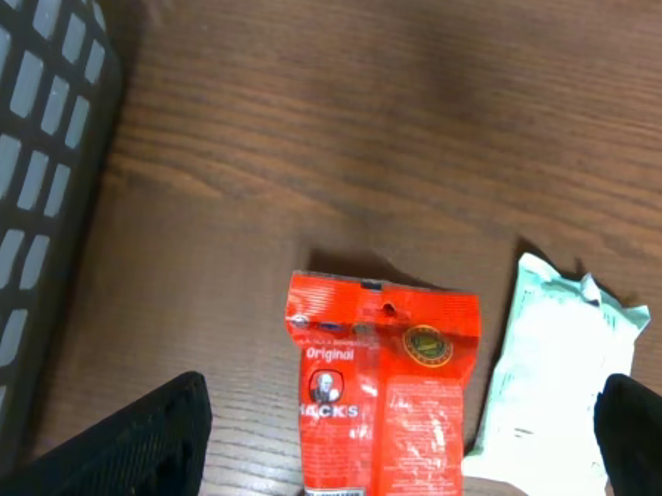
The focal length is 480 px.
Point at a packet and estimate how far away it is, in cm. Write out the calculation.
Location: (384, 335)
Opposite edges: (298, 382), (463, 401)
Size in pixels = sqrt((463 - 298)**2 + (401 - 382)**2) = 166 px
Actual size ~ 8.8 cm
Distance from the camera = focal length * actual size / size in pixels = 480 * 8.8 / 166 = 25.4 cm
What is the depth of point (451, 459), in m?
0.254
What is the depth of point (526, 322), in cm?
27.9
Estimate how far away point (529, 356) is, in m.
0.274
